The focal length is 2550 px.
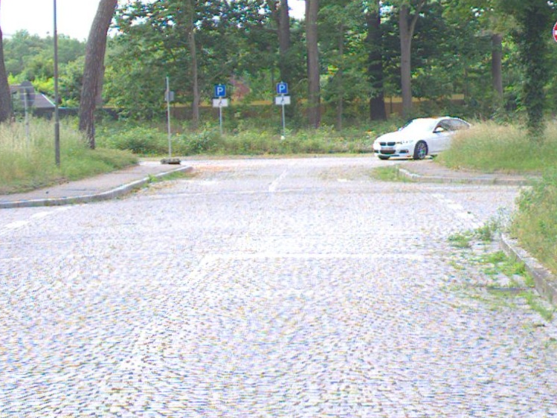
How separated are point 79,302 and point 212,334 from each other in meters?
3.35

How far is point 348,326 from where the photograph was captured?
694 inches

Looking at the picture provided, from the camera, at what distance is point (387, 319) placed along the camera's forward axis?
18307mm

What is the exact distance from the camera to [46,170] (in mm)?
53643

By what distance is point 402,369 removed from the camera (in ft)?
49.3

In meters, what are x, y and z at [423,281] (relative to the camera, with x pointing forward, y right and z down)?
(21.96, 1.25, 0.62)

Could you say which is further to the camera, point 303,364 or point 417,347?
point 417,347

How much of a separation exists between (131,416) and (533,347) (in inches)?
179

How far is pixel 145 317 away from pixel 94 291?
255 cm

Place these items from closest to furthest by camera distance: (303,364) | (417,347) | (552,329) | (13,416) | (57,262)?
1. (13,416)
2. (303,364)
3. (417,347)
4. (552,329)
5. (57,262)

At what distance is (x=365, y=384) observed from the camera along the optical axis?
14.1 m

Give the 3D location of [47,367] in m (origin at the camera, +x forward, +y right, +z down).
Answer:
(15.21, -1.37, 0.93)

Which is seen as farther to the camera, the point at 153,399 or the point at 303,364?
the point at 303,364

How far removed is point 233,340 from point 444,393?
125 inches

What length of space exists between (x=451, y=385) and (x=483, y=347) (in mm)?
2264

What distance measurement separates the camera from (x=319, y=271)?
23.5 m

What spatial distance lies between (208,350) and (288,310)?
9.84 ft

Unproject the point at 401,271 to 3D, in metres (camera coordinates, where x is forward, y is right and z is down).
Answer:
(23.59, 1.14, 0.58)

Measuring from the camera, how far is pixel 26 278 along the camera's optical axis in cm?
2390

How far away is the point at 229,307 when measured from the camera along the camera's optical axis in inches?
752

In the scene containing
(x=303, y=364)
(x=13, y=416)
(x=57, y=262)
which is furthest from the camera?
(x=57, y=262)

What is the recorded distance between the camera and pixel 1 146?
55.2 meters

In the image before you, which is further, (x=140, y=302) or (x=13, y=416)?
(x=140, y=302)
